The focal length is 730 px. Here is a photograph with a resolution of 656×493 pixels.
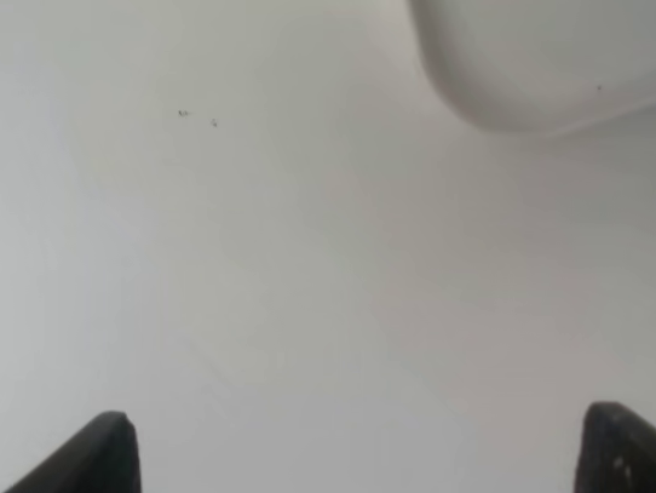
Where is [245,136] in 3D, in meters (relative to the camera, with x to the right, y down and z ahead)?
(-0.023, -0.031, 0.208)

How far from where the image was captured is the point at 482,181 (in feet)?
0.716

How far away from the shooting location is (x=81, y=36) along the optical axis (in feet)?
0.645

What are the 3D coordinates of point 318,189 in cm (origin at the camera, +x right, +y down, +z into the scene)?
(-0.3, -1.7, 21.4)

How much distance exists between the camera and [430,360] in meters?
0.230

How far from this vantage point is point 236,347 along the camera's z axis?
0.224 meters

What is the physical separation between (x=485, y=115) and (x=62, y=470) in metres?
0.161

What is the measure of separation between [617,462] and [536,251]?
5.30 inches

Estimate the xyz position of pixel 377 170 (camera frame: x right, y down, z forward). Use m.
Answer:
(0.014, -0.022, 0.214)

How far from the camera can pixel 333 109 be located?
0.209 m

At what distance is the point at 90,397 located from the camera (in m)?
0.221

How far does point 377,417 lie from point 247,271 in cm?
6.2

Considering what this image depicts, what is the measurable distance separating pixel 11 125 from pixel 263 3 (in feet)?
0.248

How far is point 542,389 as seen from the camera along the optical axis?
23.6 centimetres

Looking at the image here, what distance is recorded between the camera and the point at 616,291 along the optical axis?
9.08 inches

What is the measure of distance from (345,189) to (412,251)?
0.092ft

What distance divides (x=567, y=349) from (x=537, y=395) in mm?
17

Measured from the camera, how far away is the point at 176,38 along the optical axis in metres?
0.199
